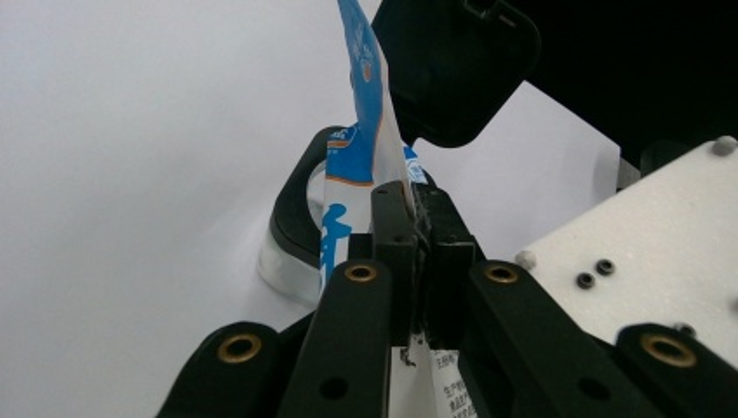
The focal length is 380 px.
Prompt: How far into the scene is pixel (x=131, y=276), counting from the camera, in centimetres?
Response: 20.7 centimetres

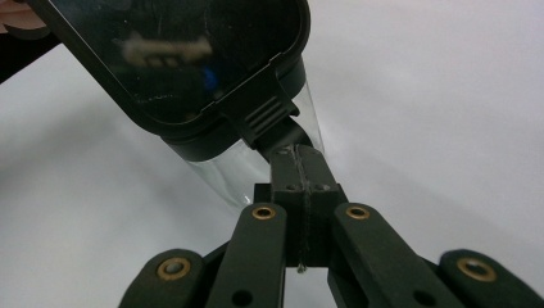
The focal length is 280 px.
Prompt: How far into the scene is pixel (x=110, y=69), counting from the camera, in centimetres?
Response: 10.6 centimetres

